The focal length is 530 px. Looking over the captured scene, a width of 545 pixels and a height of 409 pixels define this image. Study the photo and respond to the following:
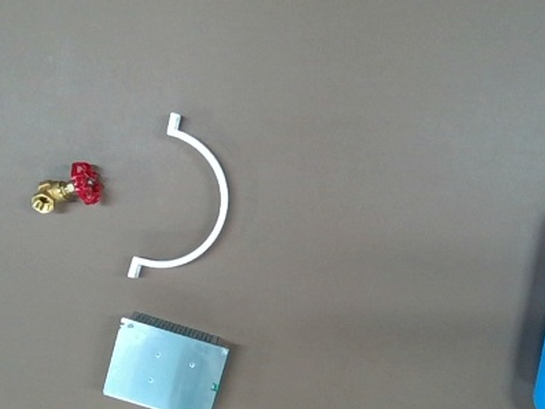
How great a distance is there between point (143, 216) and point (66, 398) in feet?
0.837

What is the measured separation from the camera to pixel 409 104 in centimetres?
63.4

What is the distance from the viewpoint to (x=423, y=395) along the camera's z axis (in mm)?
651

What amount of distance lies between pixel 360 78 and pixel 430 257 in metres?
0.224

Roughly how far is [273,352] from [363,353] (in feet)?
0.357

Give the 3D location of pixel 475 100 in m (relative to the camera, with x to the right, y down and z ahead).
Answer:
(0.231, -0.117, 0.635)

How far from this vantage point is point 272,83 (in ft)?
2.062

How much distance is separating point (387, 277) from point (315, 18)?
312mm

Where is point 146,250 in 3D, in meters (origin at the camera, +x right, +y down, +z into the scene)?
(-0.153, 0.056, 0.634)

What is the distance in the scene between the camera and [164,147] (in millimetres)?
629

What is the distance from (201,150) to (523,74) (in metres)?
0.376

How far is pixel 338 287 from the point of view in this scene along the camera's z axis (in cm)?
64.2

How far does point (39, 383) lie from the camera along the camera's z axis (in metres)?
0.639

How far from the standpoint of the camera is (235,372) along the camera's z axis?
64.4cm

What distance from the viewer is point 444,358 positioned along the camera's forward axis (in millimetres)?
649

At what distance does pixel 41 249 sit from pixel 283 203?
300 mm

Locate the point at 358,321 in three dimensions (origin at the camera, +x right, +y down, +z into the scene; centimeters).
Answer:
(10.4, 14.3, 64.4)

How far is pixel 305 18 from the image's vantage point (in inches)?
24.64
